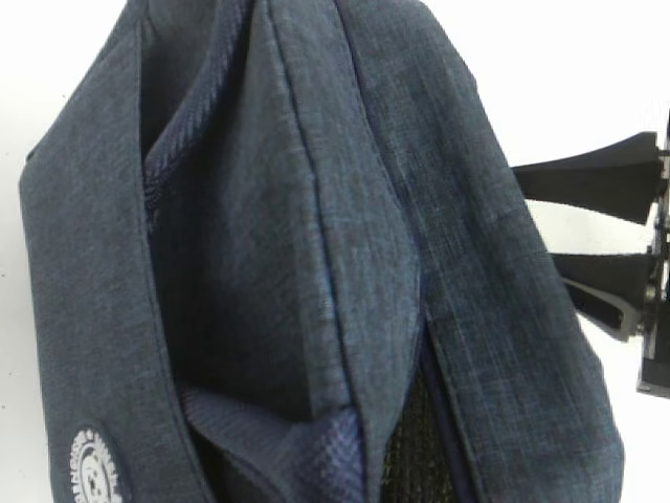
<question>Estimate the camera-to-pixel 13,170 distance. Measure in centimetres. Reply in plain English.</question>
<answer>That's 31.7 cm.</answer>
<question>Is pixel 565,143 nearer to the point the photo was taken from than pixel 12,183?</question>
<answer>No.</answer>
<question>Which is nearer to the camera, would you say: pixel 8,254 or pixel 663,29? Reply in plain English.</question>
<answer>Pixel 8,254, it seems.</answer>
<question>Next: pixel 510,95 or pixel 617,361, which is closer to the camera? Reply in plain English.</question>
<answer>Pixel 617,361.</answer>
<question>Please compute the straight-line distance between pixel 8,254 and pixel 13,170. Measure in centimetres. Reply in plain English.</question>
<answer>Roughly 5.4 cm.</answer>
